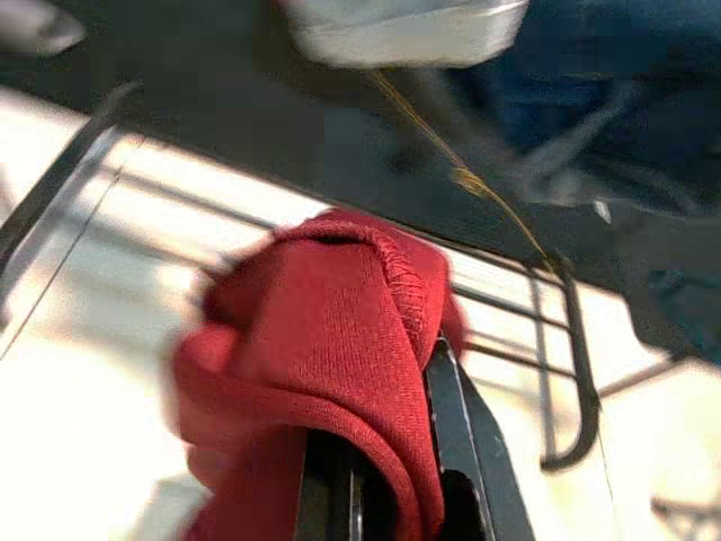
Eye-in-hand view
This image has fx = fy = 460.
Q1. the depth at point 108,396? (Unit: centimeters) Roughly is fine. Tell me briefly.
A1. Close to 66 cm.

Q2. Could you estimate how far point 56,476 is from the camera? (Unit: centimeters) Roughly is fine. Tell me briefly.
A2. 59 cm.

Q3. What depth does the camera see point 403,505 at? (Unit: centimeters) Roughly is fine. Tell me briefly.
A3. Maybe 6 cm.

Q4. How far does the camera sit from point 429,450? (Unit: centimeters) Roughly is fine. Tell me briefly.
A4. 7 cm from the camera.

